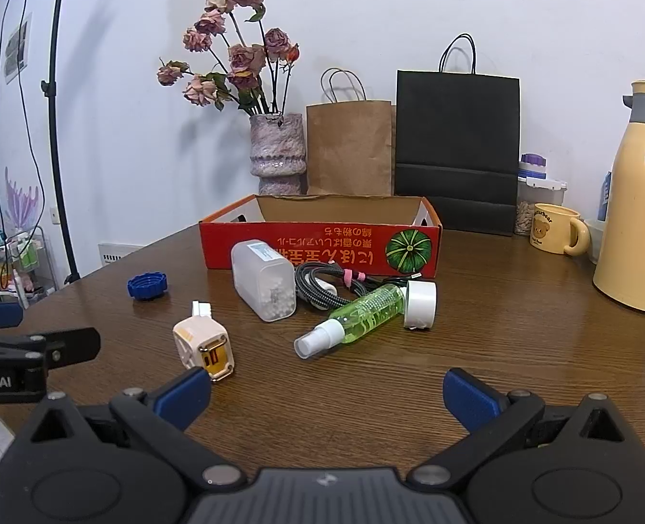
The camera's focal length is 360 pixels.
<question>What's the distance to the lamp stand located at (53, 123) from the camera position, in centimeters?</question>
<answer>Somewhere near 74.0 cm.</answer>
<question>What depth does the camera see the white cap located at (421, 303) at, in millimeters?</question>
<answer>Roughly 322 mm from the viewpoint.</answer>
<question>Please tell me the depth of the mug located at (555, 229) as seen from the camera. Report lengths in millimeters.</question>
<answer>About 558 mm from the camera.</answer>
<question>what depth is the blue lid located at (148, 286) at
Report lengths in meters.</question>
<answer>Its depth is about 0.426 m.</answer>
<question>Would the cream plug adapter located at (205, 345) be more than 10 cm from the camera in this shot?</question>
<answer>Yes.</answer>
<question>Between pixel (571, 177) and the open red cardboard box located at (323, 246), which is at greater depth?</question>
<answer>It would be pixel (571, 177).</answer>
